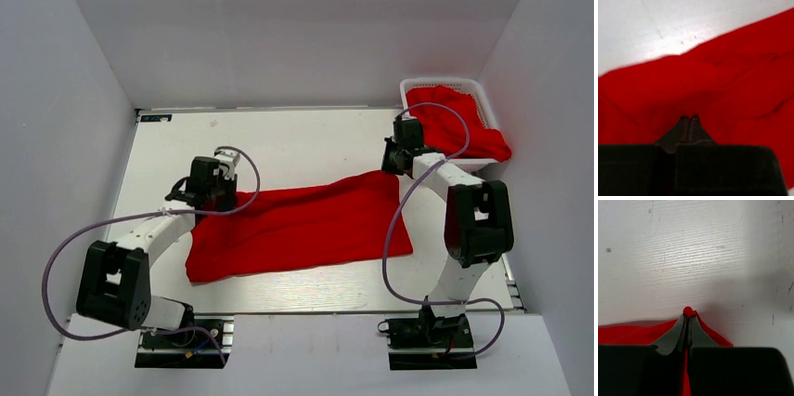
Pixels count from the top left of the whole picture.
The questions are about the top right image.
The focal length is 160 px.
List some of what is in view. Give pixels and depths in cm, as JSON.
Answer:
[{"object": "spread t-shirt", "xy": [740, 85], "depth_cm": 22.0}]

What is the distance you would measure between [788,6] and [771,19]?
0.032m

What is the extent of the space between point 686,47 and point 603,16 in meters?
0.106

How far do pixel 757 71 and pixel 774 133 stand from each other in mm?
98

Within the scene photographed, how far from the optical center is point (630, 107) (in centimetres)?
20.1

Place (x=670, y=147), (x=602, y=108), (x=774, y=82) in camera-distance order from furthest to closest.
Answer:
(x=774, y=82)
(x=602, y=108)
(x=670, y=147)

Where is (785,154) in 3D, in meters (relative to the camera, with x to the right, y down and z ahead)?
(0.139, 0.086, 0.243)

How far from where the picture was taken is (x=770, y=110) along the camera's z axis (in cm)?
23.3

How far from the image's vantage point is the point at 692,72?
0.682 ft

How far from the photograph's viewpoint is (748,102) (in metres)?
0.222

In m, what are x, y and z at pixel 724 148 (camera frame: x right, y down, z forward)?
(0.006, 0.011, 0.034)

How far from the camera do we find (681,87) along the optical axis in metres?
0.207

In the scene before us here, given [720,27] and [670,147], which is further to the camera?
[720,27]

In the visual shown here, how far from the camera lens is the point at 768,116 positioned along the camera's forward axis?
23.4 centimetres

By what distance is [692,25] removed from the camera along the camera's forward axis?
0.689 ft

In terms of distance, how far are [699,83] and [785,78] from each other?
0.125 metres

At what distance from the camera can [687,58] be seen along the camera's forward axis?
0.686 feet

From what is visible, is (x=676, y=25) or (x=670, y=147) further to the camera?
(x=676, y=25)
